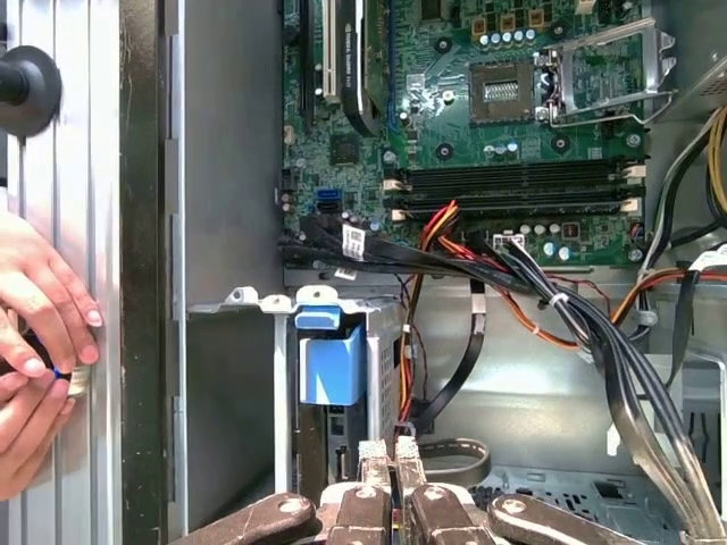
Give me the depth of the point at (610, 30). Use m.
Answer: Maybe 0.273 metres.
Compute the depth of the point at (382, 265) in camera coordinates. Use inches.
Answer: About 10.1 inches.
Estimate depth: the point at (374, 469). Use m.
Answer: I'd estimate 0.132 metres.
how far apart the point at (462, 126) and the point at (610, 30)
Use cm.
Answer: Around 10.2 centimetres, point to point.
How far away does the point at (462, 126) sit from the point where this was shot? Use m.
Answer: I'd say 0.308 metres.
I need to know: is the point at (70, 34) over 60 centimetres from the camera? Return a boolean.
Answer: false
